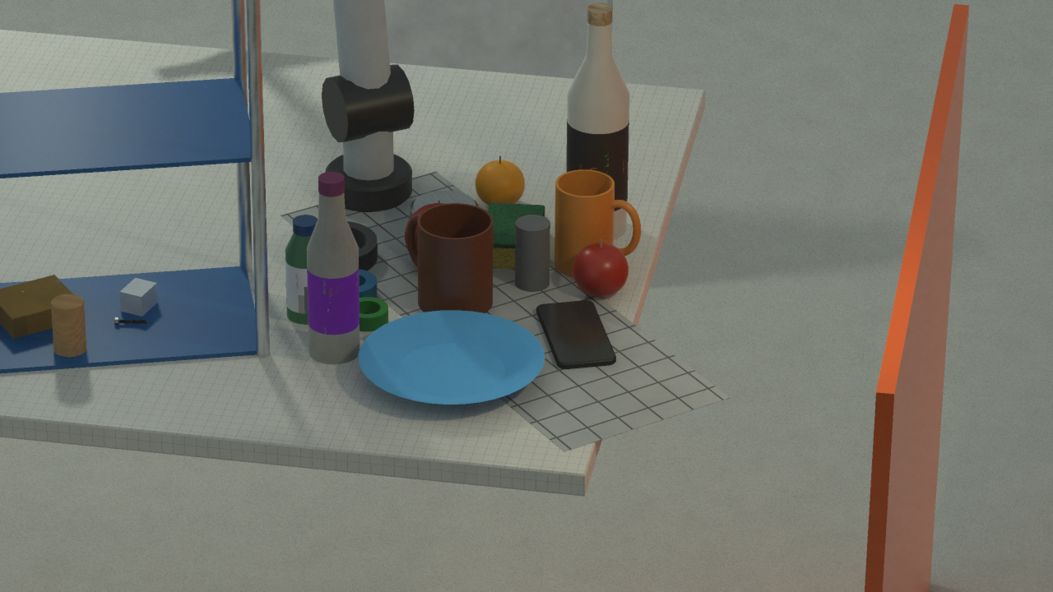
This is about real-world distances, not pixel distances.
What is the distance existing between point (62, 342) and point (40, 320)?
0.067 metres

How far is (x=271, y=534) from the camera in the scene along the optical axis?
578.3 cm

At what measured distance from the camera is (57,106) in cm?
472.4

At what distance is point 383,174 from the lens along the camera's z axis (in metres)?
5.056

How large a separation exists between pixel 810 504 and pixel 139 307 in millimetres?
1400

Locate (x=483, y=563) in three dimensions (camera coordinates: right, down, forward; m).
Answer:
(-0.061, 0.379, 5.720)

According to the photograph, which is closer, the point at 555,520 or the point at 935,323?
the point at 935,323

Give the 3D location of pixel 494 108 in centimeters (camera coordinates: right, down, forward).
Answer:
(-4.2, -24.5, 530.4)

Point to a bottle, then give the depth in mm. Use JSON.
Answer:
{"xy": [332, 279], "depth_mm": 4669}

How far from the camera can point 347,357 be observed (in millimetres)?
4727

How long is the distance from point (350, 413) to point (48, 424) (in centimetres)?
34.4

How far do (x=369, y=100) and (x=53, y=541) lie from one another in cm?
108.3

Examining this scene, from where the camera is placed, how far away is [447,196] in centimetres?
501.5

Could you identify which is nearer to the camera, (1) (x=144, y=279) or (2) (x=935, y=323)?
(1) (x=144, y=279)

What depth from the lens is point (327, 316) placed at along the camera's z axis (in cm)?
469.4

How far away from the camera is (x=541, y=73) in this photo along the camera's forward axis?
622.8cm

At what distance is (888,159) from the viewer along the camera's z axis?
6804mm

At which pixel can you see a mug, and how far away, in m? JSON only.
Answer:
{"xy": [453, 257], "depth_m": 4.775}

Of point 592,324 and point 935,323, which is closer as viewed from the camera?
point 592,324
